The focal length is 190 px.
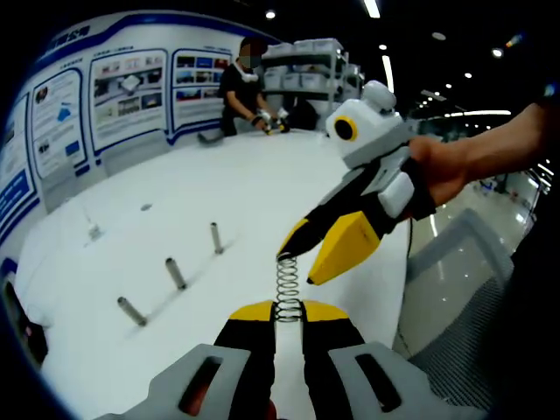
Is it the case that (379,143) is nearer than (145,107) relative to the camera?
Yes

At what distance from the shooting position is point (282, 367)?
15.2 cm

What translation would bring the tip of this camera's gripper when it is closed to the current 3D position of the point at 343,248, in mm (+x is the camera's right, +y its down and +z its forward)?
(36, -37, 1)

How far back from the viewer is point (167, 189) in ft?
1.63

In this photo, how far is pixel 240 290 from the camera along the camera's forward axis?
241 millimetres

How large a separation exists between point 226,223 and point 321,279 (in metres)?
0.29

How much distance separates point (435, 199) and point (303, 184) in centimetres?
41.9

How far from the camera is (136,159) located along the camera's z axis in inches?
29.63

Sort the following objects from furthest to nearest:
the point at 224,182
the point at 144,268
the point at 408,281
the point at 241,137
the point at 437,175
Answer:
1. the point at 241,137
2. the point at 224,182
3. the point at 408,281
4. the point at 144,268
5. the point at 437,175

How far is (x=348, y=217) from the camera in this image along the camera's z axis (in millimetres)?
118

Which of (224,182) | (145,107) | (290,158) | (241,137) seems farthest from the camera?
(145,107)

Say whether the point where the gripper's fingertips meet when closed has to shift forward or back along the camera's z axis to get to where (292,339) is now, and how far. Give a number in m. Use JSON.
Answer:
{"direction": "forward", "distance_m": 0.069}

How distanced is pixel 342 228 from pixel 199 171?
0.63m

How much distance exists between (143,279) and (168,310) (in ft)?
0.27

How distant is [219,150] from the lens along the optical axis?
0.91m

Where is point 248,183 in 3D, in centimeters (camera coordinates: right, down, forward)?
(-10.1, -9.3, 54.1)

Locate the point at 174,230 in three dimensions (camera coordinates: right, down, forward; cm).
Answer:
(-22.6, 3.3, 33.9)

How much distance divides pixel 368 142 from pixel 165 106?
230.6 centimetres

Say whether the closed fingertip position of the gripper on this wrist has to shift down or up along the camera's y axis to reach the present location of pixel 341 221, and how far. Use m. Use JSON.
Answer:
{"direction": "up", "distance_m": 0.054}

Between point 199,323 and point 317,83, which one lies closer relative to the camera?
point 199,323

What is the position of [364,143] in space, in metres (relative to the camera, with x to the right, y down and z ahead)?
(0.076, -0.066, 0.153)

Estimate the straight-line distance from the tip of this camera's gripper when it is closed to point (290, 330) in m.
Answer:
0.11

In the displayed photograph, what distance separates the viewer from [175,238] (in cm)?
31.9

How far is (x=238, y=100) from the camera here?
3.951 feet

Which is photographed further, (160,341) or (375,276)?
(375,276)

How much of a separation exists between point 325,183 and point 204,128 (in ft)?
7.37

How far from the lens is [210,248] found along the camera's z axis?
0.31 m
